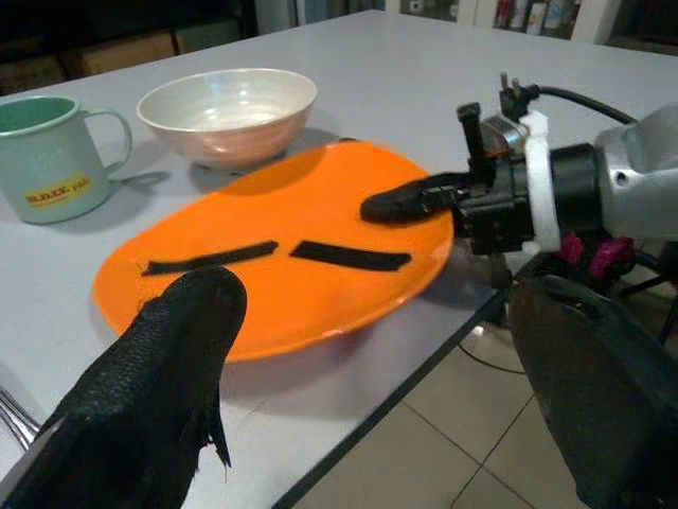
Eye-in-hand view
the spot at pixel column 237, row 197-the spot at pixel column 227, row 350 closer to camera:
the spot at pixel column 227, row 350
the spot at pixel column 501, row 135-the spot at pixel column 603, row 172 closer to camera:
the spot at pixel column 603, row 172
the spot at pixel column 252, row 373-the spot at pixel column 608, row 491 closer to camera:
the spot at pixel column 608, row 491
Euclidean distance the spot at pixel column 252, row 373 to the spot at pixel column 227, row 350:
5.9 inches
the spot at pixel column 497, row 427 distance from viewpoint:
36.8 inches
